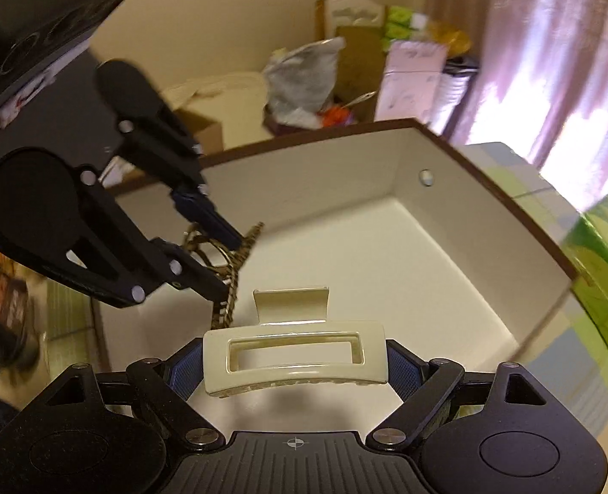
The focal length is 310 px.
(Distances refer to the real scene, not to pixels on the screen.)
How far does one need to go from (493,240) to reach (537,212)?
0.252m

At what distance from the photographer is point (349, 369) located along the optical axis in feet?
0.359

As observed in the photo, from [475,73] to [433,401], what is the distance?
1.540 m

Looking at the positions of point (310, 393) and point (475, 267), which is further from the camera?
point (475, 267)

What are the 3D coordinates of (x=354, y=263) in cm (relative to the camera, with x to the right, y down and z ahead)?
(5.0, 1.6, 31.7)

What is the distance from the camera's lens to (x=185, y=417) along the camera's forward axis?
0.198 ft

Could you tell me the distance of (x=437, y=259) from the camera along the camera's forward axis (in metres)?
0.330

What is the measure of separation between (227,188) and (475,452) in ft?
0.799

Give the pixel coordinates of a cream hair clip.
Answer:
(294, 357)

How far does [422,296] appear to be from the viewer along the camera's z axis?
29.7 centimetres

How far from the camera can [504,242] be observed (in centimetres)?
26.0

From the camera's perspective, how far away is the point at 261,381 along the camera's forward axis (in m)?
0.107

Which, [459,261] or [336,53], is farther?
[336,53]

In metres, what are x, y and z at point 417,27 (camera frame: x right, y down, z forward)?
(0.459, -0.881, 0.993)

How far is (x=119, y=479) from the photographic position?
0.037m

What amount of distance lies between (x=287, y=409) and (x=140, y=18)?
151.1 cm

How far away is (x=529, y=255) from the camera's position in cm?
23.6

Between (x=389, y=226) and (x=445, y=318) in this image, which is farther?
(x=389, y=226)
